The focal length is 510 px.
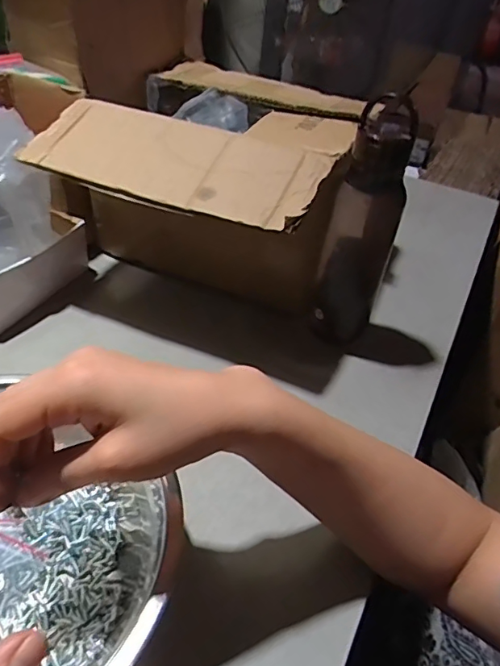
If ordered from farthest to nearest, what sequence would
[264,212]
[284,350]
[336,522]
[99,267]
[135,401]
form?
[99,267] → [284,350] → [264,212] → [336,522] → [135,401]

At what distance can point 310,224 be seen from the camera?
1.720 ft

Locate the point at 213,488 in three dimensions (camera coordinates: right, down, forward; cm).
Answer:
(-2.9, 12.2, 39.7)

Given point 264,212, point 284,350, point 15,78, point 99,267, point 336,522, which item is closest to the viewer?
point 336,522

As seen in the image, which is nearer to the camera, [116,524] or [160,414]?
[160,414]

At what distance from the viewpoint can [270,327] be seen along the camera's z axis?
0.56m

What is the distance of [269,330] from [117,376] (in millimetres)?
332

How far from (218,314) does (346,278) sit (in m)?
0.15

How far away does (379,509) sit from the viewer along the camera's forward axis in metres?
0.32

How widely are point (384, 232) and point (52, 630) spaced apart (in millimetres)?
431

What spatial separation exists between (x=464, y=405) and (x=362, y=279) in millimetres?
633

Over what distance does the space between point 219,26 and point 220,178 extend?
1.99m

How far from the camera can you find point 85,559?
1.136ft

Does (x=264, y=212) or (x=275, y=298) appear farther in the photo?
(x=275, y=298)

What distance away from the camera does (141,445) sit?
0.782 feet

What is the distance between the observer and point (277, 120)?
57.7 centimetres

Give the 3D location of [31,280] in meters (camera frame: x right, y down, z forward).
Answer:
(-0.236, -0.057, 0.546)

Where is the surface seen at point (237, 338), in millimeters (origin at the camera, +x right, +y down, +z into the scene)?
(-14, 6, 555)

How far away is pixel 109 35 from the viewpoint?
57.3cm

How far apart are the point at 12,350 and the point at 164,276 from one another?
20.2 centimetres

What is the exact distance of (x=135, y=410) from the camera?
0.790ft

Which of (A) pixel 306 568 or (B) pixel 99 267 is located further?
(B) pixel 99 267

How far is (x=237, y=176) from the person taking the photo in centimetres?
46.8
